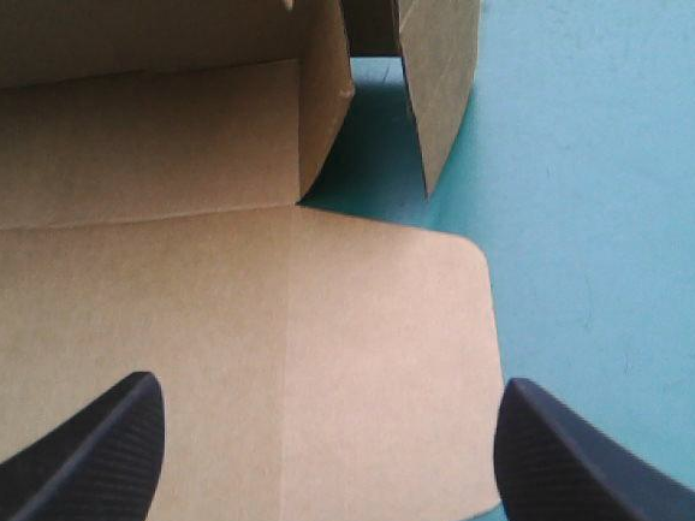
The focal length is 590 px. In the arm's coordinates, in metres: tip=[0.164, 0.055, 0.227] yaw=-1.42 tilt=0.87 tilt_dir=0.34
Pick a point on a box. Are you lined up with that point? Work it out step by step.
Box: pixel (134, 147)
Spot straight below the gripper: (399, 500)
Gap right in the image ≈ -0.147 m
Gap up in the image ≈ 0.197 m
Image right, in the arm's axes = (cos(yaw), sin(yaw)) = (cos(-1.42), sin(-1.42)) = (0.150, -0.989)
Image up, in the arm's axes = (-sin(yaw), cos(yaw)) = (0.989, 0.150)
Move = gap right · image right + gap up · image up = -0.147 · (0.150, -0.989) + 0.197 · (0.989, 0.150) = (0.173, 0.175) m
Goal = tip + move = (0.164, 0.055) + (0.173, 0.175) = (0.337, 0.230) m
Distance to move = √(0.173² + 0.175²) = 0.246 m
Lined up (within 0.02 m)? 0.246 ≥ 0.02, so no
